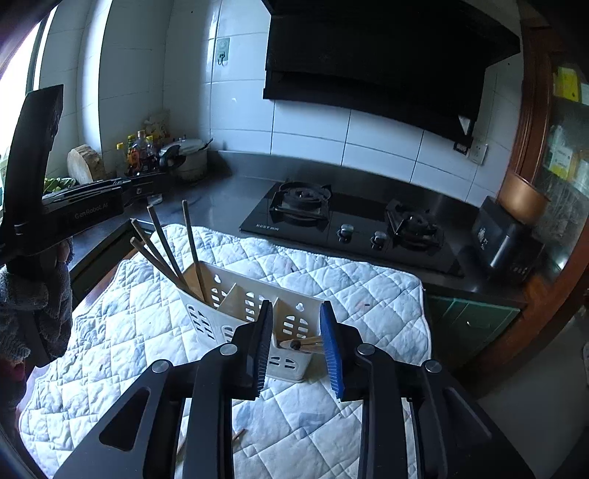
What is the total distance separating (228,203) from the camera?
2.656ft

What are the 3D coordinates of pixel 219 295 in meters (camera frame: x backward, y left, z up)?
(-0.326, 0.112, -0.067)

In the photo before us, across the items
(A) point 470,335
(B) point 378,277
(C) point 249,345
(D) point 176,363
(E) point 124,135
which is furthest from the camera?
(E) point 124,135

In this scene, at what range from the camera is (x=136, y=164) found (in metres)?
0.71

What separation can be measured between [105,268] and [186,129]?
805 mm

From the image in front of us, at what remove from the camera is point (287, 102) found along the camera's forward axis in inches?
32.65

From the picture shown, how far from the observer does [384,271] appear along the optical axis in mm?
543

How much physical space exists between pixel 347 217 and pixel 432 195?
47.6 cm

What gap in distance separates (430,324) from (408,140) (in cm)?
76.8

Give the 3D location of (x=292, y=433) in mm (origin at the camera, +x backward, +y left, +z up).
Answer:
(-245, 1, -259)

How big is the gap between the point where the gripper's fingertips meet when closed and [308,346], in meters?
0.15

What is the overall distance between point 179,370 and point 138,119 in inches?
48.35

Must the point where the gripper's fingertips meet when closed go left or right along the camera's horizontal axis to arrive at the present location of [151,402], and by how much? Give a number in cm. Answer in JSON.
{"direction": "left", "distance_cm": 4.7}

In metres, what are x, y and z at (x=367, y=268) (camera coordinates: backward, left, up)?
(-0.546, -0.184, -0.042)

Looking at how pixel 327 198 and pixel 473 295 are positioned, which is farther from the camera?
pixel 327 198

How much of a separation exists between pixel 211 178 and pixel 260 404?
0.99m

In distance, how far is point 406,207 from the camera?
0.82 metres

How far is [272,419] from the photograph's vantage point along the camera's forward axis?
10.25 inches

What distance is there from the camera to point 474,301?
1.824 ft

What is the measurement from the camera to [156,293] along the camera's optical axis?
41.6 centimetres

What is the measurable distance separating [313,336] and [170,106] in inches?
50.50

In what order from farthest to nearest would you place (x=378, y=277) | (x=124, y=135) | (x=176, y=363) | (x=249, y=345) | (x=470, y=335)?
(x=124, y=135), (x=470, y=335), (x=378, y=277), (x=176, y=363), (x=249, y=345)

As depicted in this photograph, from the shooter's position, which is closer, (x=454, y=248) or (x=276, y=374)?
(x=276, y=374)

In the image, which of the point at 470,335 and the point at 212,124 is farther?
the point at 212,124

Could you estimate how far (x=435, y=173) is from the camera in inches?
33.38

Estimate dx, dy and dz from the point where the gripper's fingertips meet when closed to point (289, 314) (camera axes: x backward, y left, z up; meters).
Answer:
(-0.169, 0.006, -0.049)

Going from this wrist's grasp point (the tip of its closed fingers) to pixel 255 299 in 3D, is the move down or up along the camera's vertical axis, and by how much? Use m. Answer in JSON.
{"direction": "down", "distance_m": 0.030}
